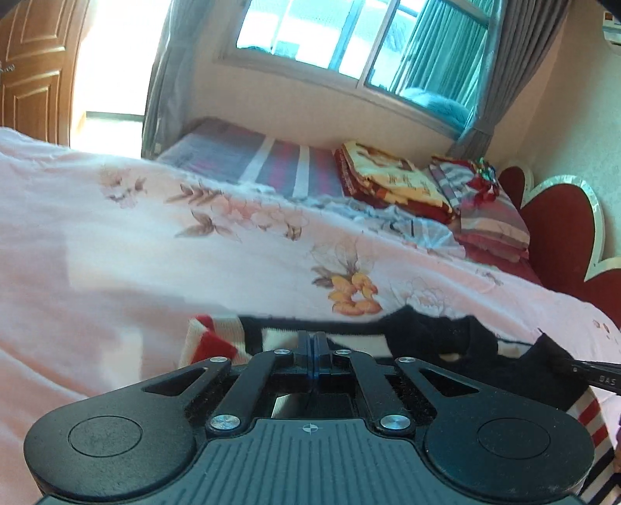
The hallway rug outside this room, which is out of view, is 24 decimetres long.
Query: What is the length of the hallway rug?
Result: 24 decimetres.
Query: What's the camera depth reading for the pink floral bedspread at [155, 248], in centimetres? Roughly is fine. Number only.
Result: 24
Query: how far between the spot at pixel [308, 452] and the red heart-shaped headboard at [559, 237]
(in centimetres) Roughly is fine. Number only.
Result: 172
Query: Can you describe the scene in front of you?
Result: I see a bedroom with a bed covered in a pale pink floral sheet, and a dark garment with striped parts lying on it near my gripper. Behind it are a striped mattress or bedding, some folded fabrics and a red heart-shaped headboard. A window with grey curtains and a brown wooden door are in the background.
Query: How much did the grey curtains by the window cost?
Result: I can't tell what the curtains cost from this photo.
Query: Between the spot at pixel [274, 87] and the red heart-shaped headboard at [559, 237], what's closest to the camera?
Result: red heart-shaped headboard at [559, 237]
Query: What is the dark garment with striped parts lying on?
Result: It is lying on the pink floral bedsheet.
